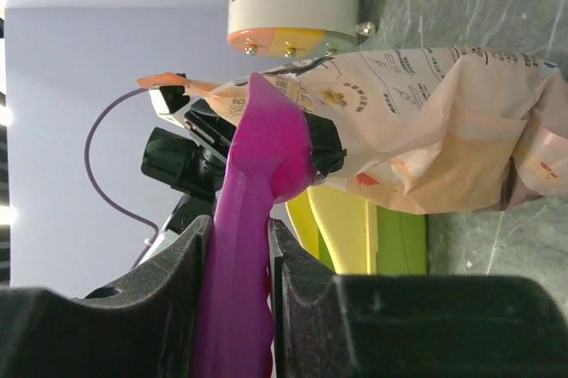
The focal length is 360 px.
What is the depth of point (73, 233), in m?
0.955
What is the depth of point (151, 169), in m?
0.518
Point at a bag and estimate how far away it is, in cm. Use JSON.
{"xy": [455, 129], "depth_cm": 22.7}
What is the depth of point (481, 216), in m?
0.335
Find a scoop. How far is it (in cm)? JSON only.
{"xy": [271, 172], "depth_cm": 16.2}
